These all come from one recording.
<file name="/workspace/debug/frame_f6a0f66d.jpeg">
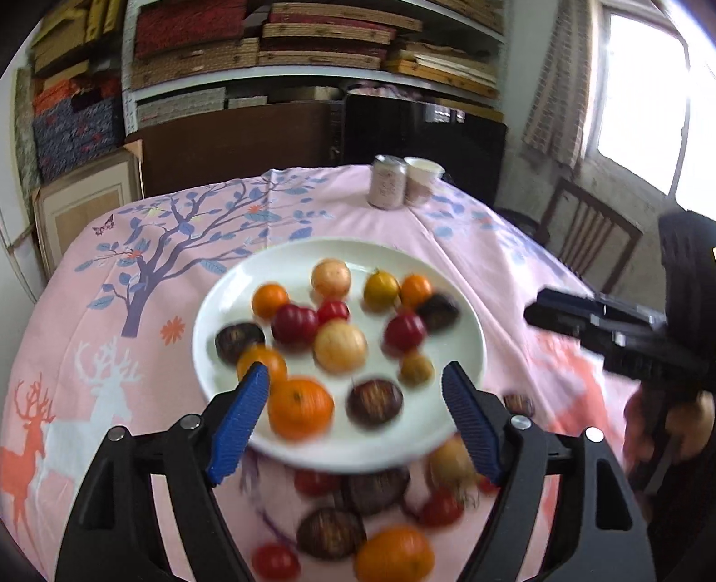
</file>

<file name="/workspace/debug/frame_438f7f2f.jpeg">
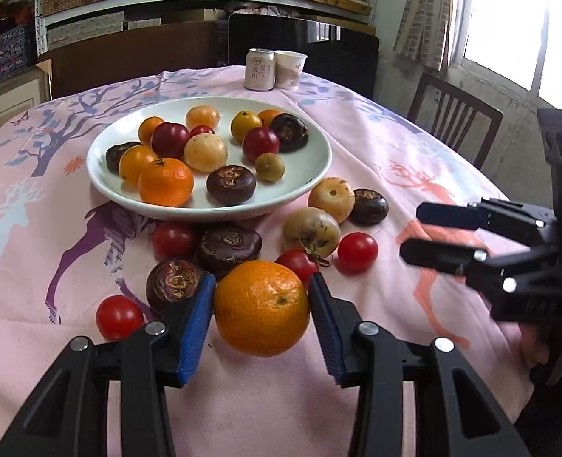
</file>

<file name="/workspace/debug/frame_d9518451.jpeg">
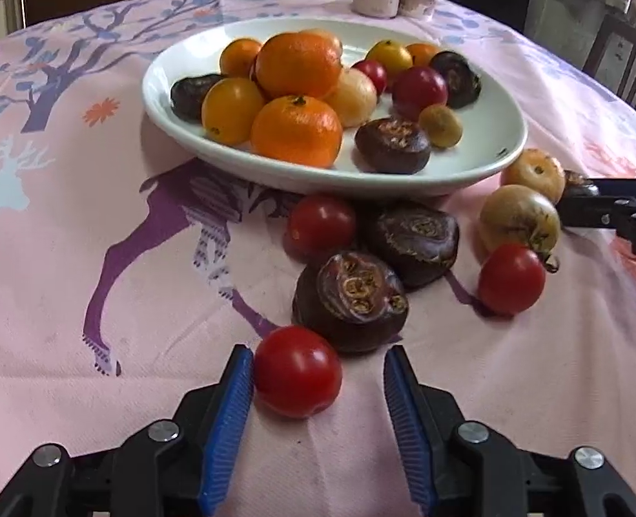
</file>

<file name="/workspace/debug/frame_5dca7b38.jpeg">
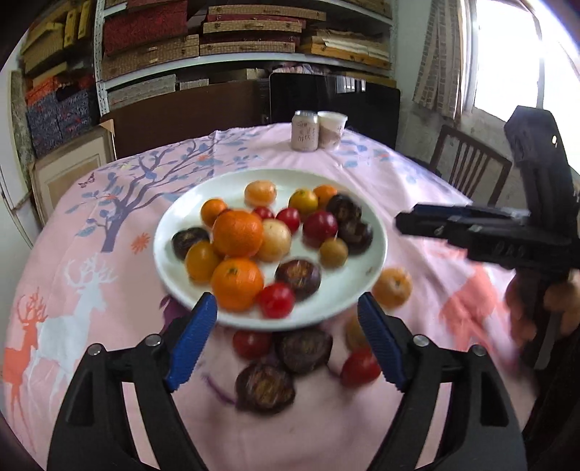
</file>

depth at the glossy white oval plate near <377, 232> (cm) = 23.4
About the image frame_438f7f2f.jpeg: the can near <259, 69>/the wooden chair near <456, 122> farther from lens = wooden chair
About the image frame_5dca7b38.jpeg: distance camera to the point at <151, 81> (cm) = 78.2
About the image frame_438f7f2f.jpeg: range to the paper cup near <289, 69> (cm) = 48.5
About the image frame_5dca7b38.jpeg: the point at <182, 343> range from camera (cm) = 7.3
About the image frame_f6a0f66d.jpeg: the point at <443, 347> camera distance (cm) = 25.0
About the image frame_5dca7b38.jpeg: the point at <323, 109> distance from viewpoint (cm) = 112.1
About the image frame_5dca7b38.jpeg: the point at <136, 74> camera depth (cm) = 69.5
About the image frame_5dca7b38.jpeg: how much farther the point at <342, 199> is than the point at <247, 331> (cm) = 10.0
